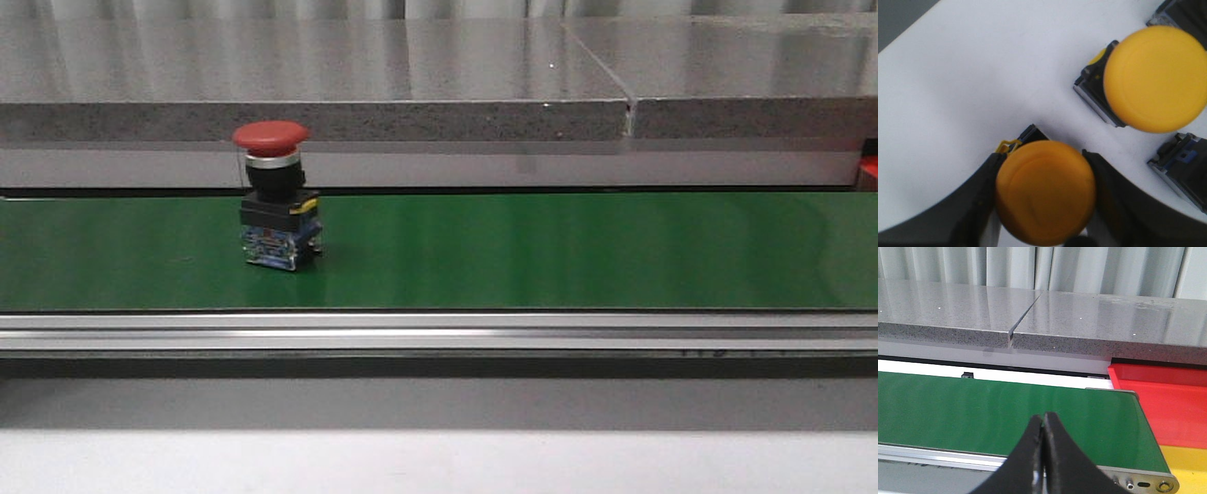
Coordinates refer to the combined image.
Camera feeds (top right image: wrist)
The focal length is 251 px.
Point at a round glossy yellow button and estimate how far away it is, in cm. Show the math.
Location: (1045, 191)
Endpoints: (996, 193), (1095, 193)
Apparent size = 1095 - 996 = 99 px
Physical size ≈ 3.7 cm
Depth = focal length · physical size / apparent size = 251 · 3.7 / 99 = 9.4 cm
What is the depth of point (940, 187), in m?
0.164
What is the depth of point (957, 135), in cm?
16.3
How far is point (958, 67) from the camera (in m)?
0.162
